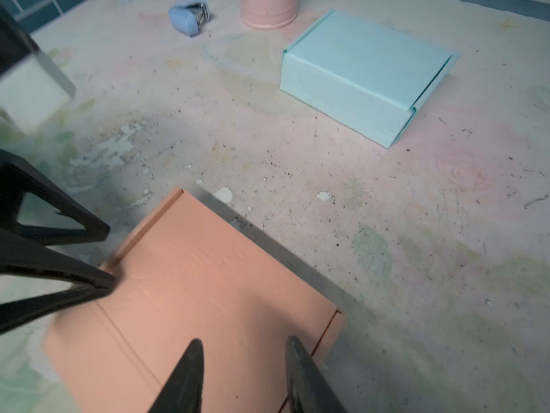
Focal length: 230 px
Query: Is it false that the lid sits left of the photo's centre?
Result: yes
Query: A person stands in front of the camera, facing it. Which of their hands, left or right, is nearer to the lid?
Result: left
